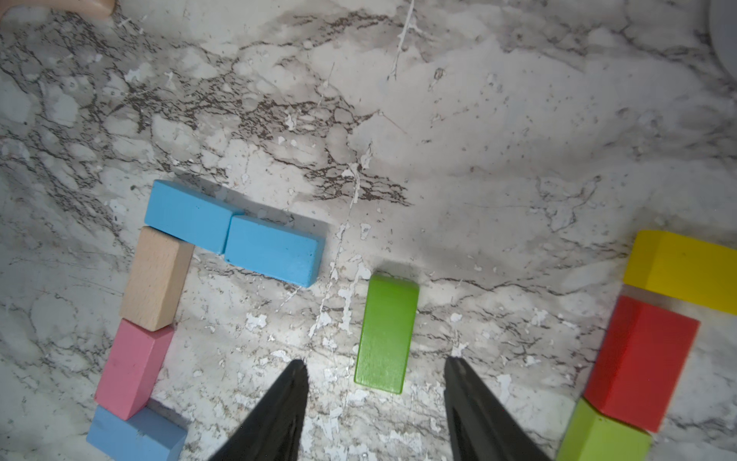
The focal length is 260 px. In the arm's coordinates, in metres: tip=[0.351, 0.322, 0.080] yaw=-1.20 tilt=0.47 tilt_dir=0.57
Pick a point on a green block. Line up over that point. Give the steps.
Green block: pixel (392, 295)
Spot straight below the gripper: (381, 321)
Error right in the image ≈ 0.007 m
Error up in the image ≈ 0.015 m
Image right, in the arm's axes = (cos(yaw), sin(yaw)) = (cos(-1.20), sin(-1.20)) = (0.362, -0.932)
Image up, in the arm's axes = (-sin(yaw), cos(yaw)) = (0.932, 0.362)
Move = error right · image right + error up · image up = 0.007 · (0.362, -0.932) + 0.015 · (0.932, 0.362) = (0.017, -0.001) m
Goal = tip + move = (0.351, 0.322) + (0.017, -0.001) = (0.368, 0.321) m
Distance to move = √(0.017² + (-0.001)²) = 0.017 m
Already lined up (within 0.02 m)? 0.017 < 0.02, so yes
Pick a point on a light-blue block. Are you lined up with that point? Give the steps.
Light-blue block: pixel (280, 252)
Spot straight below the gripper: (381, 321)
Error right in the image ≈ -0.063 m
Error up in the image ≈ 0.037 m
Image right, in the arm's axes = (cos(yaw), sin(yaw)) = (cos(-1.20), sin(-1.20)) = (0.362, -0.932)
Image up, in the arm's axes = (-sin(yaw), cos(yaw)) = (0.932, 0.362)
Move = error right · image right + error up · image up = -0.063 · (0.362, -0.932) + 0.037 · (0.932, 0.362) = (0.012, 0.072) m
Goal = tip + move = (0.351, 0.322) + (0.012, 0.072) = (0.363, 0.394) m
Distance to move = √(0.012² + 0.072²) = 0.073 m
Lined up (within 0.02 m)? 0.073 ≥ 0.02, so no
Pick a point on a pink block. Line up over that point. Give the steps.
Pink block: pixel (139, 346)
Spot straight below the gripper: (381, 321)
Error right in the image ≈ -0.163 m
Error up in the image ≈ -0.024 m
Image right, in the arm's axes = (cos(yaw), sin(yaw)) = (cos(-1.20), sin(-1.20)) = (0.362, -0.932)
Image up, in the arm's axes = (-sin(yaw), cos(yaw)) = (0.932, 0.362)
Move = error right · image right + error up · image up = -0.163 · (0.362, -0.932) + (-0.024) · (0.932, 0.362) = (-0.081, 0.143) m
Goal = tip + move = (0.351, 0.322) + (-0.081, 0.143) = (0.270, 0.465) m
Distance to move = √((-0.081)² + 0.143²) = 0.164 m
Already lined up (within 0.02 m)? 0.164 ≥ 0.02, so no
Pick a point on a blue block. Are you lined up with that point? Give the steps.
Blue block: pixel (193, 216)
Spot straight below the gripper: (381, 321)
Error right in the image ≈ -0.122 m
Error up in the image ≈ 0.057 m
Image right, in the arm's axes = (cos(yaw), sin(yaw)) = (cos(-1.20), sin(-1.20)) = (0.362, -0.932)
Image up, in the arm's axes = (-sin(yaw), cos(yaw)) = (0.932, 0.362)
Move = error right · image right + error up · image up = -0.122 · (0.362, -0.932) + 0.057 · (0.932, 0.362) = (0.009, 0.134) m
Goal = tip + move = (0.351, 0.322) + (0.009, 0.134) = (0.360, 0.456) m
Distance to move = √(0.009² + 0.134²) = 0.134 m
Lined up (within 0.02 m)? 0.134 ≥ 0.02, so no
